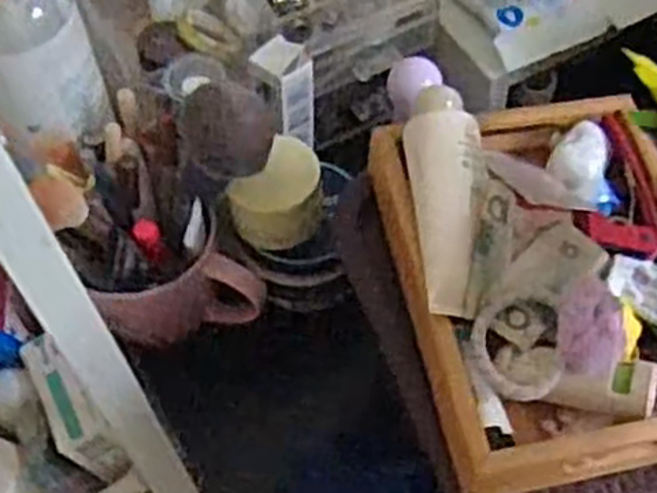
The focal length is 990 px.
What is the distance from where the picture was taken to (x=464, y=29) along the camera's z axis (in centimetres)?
71.5

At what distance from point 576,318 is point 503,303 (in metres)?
0.047

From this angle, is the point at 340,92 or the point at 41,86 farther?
the point at 340,92

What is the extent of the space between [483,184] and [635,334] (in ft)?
0.348

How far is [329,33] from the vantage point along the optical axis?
2.267 feet

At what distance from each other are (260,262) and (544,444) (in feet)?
0.862

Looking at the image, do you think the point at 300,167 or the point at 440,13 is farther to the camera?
the point at 440,13

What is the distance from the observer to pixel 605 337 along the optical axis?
441 mm

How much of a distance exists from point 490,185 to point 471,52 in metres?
0.249

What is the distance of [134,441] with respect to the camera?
60.2cm

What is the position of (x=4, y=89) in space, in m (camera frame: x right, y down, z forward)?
(-0.185, -0.090, 0.589)

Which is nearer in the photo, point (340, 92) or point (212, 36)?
point (212, 36)

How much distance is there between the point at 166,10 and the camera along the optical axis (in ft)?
2.234

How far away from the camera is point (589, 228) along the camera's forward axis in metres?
0.511

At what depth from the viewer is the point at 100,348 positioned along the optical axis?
52.6 centimetres

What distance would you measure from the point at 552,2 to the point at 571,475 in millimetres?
387

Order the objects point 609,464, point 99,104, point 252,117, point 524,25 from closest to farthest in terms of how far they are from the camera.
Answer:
point 609,464, point 252,117, point 99,104, point 524,25

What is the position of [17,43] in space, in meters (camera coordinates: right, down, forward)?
(-0.173, -0.113, 0.571)

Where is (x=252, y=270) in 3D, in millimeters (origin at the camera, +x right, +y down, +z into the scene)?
(-49, 16, 648)

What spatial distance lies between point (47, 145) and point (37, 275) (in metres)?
0.176

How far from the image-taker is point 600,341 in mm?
441

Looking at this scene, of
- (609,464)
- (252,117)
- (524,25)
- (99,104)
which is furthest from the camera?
(524,25)

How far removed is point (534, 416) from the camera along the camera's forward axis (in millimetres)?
462
